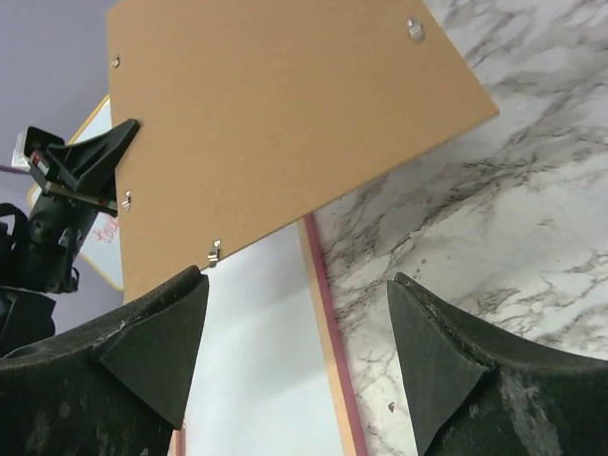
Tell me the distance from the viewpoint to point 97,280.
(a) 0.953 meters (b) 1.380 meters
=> (a) 0.953 meters
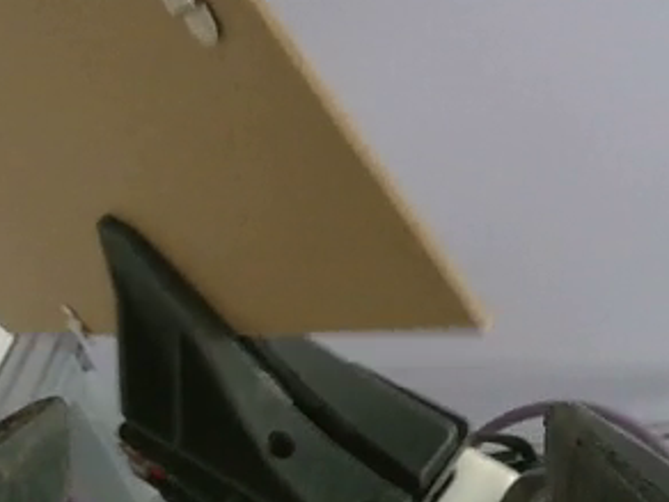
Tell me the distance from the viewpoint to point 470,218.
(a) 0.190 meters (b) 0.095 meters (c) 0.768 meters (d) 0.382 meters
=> (c) 0.768 meters
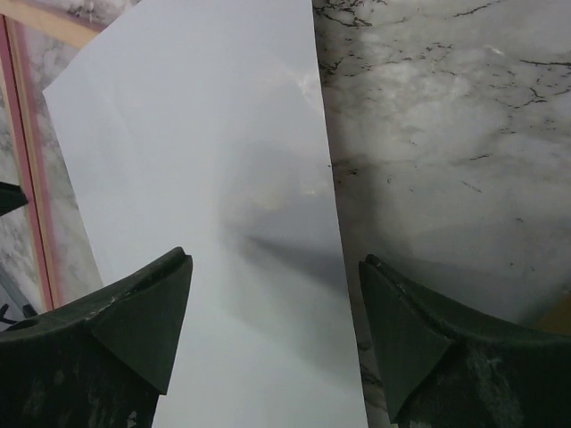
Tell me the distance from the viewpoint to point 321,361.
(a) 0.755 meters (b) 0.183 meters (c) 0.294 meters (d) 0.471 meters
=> (b) 0.183 meters
